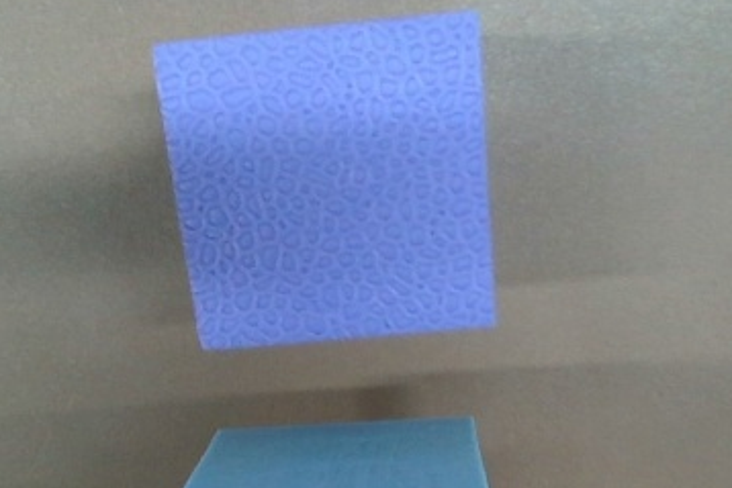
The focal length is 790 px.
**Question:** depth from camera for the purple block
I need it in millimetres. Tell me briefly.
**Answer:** Maybe 149 mm.

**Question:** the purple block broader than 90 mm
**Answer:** no

